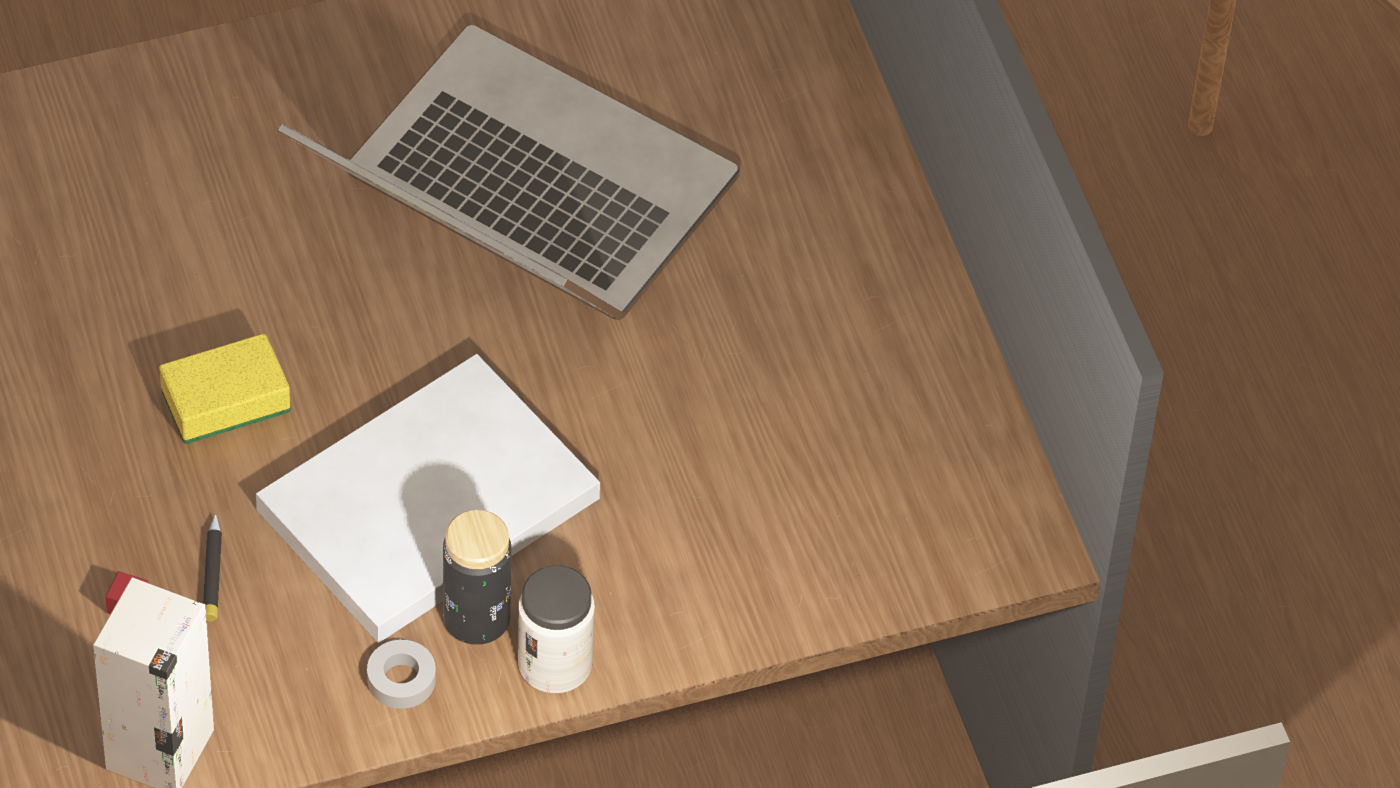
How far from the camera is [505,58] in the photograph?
530.1cm

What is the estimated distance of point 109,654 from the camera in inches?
183.79

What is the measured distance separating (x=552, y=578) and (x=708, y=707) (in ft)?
2.699

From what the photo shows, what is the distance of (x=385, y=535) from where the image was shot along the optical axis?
495.5cm

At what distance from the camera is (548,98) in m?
5.275

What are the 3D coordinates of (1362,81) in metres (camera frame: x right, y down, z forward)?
(0.747, -0.353, 6.130)

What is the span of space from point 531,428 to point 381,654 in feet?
0.909

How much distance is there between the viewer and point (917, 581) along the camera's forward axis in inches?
196.13

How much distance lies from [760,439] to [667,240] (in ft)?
0.779

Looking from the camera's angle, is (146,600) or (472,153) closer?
(146,600)

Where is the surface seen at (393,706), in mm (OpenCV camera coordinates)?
(-275, 281, 4881)

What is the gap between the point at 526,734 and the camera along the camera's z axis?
192.22 inches

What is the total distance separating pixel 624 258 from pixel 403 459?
0.320 metres

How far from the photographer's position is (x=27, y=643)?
16.105 feet

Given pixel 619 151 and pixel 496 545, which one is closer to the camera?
pixel 496 545

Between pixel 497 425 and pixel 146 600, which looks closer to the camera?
pixel 146 600

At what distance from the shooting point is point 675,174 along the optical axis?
17.148ft
